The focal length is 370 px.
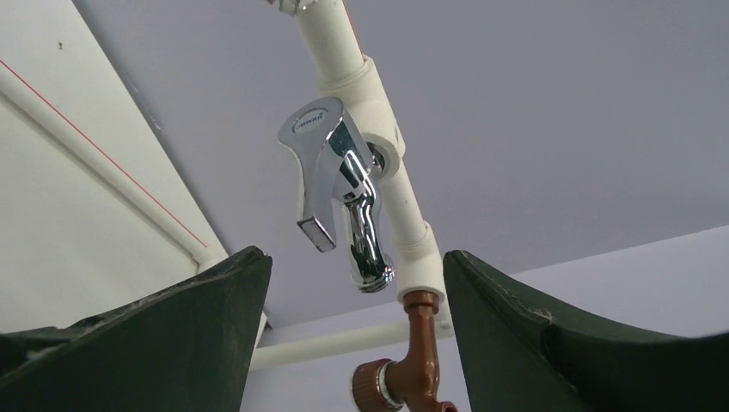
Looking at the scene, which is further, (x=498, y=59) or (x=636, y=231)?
(x=636, y=231)

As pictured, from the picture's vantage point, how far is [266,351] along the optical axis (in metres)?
0.469

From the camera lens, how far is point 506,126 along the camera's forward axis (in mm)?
562

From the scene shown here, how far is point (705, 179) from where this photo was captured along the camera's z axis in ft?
1.916

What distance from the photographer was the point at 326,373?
0.660m

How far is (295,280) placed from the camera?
746 mm

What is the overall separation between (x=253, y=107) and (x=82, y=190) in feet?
0.827

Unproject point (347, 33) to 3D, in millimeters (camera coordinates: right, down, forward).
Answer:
(-7, -82, 177)

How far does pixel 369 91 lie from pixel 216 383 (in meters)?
0.150

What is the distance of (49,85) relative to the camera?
0.446 m

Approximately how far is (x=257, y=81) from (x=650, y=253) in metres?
0.708

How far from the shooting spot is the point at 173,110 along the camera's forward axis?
0.593 metres

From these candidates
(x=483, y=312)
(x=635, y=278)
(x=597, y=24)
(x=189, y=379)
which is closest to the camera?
(x=189, y=379)

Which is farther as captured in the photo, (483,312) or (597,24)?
(597,24)

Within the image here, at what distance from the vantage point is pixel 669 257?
1.995ft

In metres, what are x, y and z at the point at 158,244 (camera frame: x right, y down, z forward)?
(-0.301, 0.059, 0.547)

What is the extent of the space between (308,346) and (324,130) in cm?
36.7

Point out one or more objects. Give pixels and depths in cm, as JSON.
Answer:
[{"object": "brown faucet", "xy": [404, 378], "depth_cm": 25.2}, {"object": "white pipe", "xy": [379, 95], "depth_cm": 19.9}]
